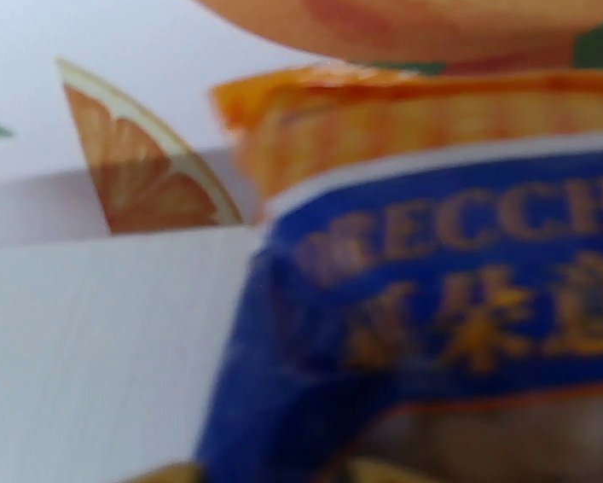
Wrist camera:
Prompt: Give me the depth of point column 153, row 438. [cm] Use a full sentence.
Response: Relative to the camera, point column 153, row 438 sits at a depth of 16.0 centimetres.

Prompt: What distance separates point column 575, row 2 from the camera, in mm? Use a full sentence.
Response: From the viewpoint of this photo, point column 575, row 2 is 246 millimetres away.

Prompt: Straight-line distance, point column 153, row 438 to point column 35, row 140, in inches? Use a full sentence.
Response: Between point column 153, row 438 and point column 35, row 140, the distance is 13.0 inches.

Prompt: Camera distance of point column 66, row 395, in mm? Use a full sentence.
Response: Measured from the camera, point column 66, row 395 is 178 millimetres away.

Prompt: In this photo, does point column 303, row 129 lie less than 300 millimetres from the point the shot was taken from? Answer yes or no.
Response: yes

